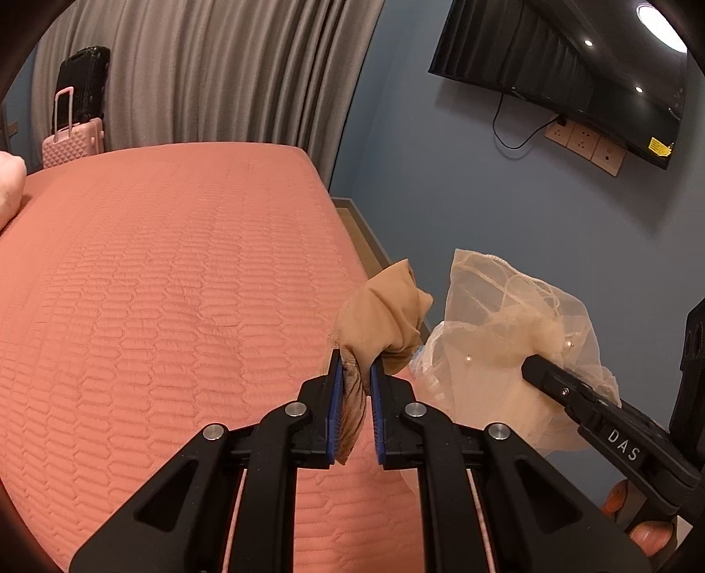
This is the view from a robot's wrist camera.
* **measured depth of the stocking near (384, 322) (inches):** 4.8
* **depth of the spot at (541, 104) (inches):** 18.6
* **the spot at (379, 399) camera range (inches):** 3.3
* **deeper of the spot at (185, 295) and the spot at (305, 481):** spot at (185, 295)
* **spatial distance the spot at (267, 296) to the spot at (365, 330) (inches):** 13.0
